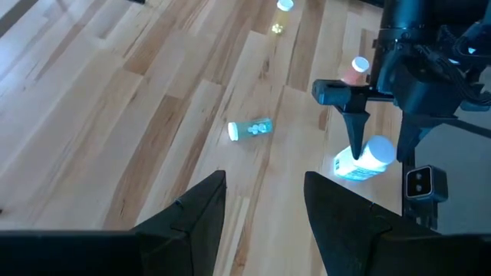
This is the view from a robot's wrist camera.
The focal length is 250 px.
- Filling the blank in 'the white medicine bottle seen at [354, 169] is to the ___ of the small round bottle cap seen at [232, 126]', which word makes it false, left or right? Return JSON.
- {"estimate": "left"}
- After turning the printed photo 180 degrees, which side of the small round bottle cap seen at [232, 126] is the white cap seen at [360, 64] on, left or right? Return JSON.
- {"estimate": "left"}
